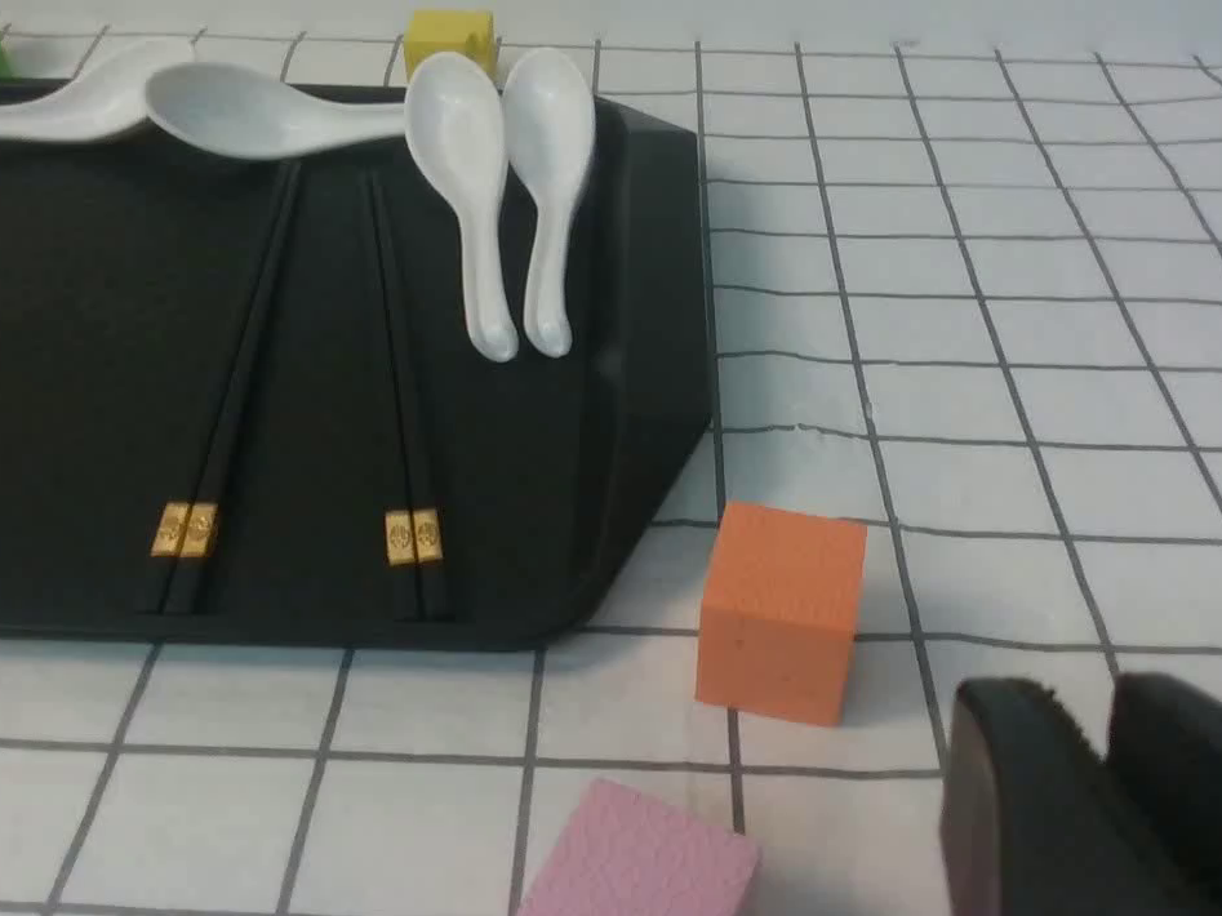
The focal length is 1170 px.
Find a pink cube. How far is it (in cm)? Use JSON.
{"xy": [638, 863], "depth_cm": 20.9}
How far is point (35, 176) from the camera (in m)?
0.44
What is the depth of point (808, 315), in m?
0.39
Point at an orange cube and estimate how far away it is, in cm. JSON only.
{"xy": [781, 612], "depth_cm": 24.6}
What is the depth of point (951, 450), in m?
0.34
